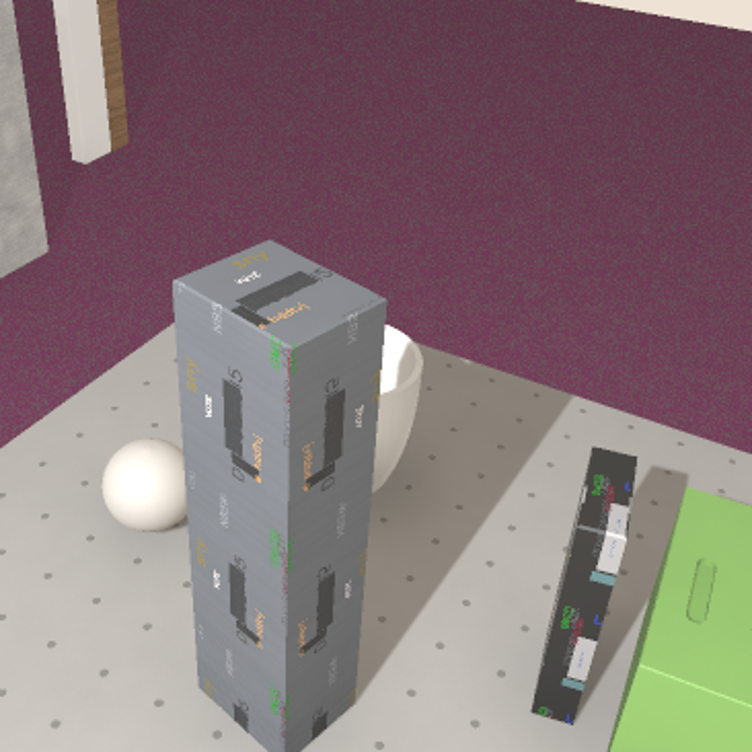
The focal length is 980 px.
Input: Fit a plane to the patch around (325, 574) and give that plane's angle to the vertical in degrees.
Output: 0
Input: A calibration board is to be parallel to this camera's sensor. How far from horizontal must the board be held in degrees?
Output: 55
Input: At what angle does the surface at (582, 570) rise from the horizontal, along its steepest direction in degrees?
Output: 90
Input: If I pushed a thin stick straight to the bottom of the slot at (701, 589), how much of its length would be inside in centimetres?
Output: 0.3
